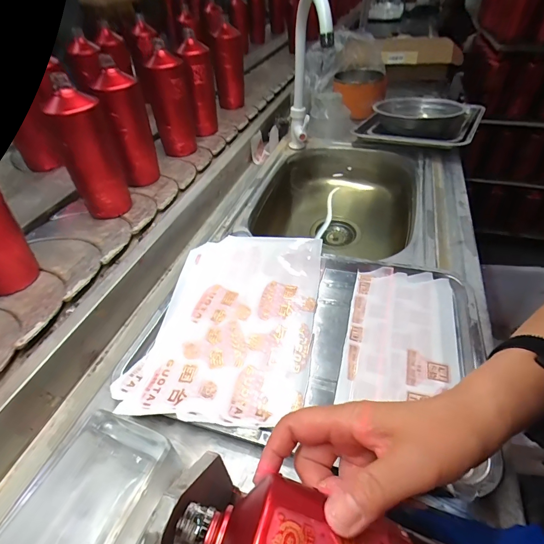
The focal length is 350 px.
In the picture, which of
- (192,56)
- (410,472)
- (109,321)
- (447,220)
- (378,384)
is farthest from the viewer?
(192,56)

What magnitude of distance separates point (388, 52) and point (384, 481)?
1.299 meters

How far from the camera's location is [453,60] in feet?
3.983

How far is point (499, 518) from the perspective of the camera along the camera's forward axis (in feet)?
0.923

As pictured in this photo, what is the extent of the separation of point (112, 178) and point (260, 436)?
0.479 meters

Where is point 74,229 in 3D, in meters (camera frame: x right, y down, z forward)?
(-0.339, -0.072, 0.604)

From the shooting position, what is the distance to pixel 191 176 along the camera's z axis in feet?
2.322

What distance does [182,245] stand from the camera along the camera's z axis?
622mm

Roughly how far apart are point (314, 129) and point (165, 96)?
0.367 m

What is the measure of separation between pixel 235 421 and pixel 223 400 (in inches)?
1.25

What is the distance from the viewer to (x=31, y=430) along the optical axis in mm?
385

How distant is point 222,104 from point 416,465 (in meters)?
1.050

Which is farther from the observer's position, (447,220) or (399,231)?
(399,231)

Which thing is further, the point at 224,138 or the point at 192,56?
the point at 224,138

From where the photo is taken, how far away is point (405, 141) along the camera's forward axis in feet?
2.566

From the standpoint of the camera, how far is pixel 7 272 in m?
0.466

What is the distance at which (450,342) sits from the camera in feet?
1.342

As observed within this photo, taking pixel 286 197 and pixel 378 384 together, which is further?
pixel 286 197

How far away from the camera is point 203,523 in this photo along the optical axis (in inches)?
7.87

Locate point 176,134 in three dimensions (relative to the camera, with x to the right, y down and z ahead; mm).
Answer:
(-206, -295, 756)

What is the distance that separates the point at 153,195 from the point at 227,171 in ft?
0.548

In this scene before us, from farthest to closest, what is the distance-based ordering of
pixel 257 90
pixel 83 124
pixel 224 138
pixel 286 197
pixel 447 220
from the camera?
pixel 257 90
pixel 286 197
pixel 224 138
pixel 447 220
pixel 83 124

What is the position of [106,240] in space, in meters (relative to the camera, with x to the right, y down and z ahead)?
(-0.266, -0.050, 0.563)
